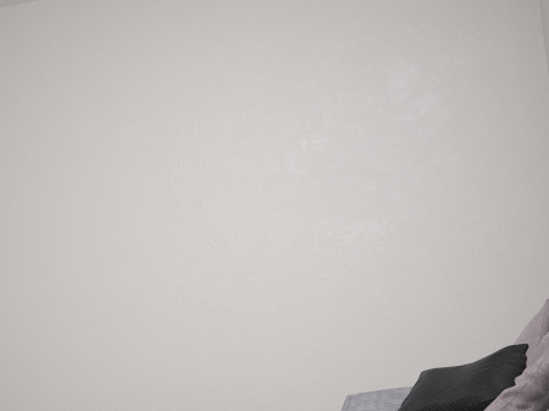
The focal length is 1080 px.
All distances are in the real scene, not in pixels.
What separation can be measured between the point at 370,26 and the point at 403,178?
106 cm

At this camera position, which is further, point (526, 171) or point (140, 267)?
point (140, 267)

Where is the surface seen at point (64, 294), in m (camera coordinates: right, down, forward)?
(-1.52, 0.64, 7.78)

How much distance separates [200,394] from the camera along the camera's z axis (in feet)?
24.8

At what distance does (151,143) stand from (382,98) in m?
1.66

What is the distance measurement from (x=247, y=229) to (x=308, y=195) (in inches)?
19.3

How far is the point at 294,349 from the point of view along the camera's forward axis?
293 inches

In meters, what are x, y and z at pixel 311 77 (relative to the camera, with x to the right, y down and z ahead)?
(0.26, -0.88, 7.51)

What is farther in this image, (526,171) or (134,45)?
(134,45)

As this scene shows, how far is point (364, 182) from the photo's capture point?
7.41 meters

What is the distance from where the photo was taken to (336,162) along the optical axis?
745 centimetres

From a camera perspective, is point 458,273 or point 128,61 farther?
point 128,61

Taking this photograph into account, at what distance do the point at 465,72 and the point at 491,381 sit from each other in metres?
4.31

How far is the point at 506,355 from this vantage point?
3.47m

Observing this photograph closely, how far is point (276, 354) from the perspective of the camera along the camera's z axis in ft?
24.5

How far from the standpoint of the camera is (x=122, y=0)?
780cm

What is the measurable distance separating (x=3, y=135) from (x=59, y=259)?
3.27 feet

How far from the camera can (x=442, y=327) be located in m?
7.26

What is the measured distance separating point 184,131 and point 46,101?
106cm

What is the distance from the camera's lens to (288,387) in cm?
744

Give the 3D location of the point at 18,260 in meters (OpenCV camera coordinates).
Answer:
(-1.86, 0.40, 7.86)
